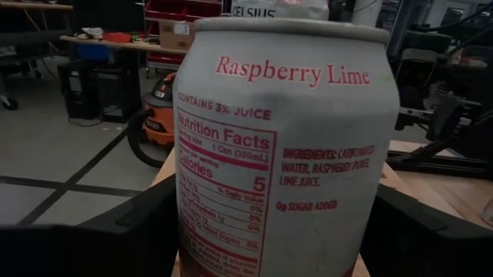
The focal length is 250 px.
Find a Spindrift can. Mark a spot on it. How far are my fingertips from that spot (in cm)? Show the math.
Where the fingertips would meet: pixel (271, 184), depth ≈ 11.0 cm
Spindrift can: pixel (285, 146), depth ≈ 5.2 cm
Forward = object depth - fingertip depth = 5.2 - 11.0 = -5.8 cm
Right of the fingertips ≈ -0.2 cm
Down from the fingertips ≈ -1.8 cm
Distance = sqrt(forward^2 + right^2 + down^2) = sqrt((-5.8)^2 + (-0.2)^2 + (-1.8)^2) = 6.1 cm
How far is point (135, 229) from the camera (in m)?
0.06
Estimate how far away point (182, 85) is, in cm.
6.1
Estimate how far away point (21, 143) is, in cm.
199.1
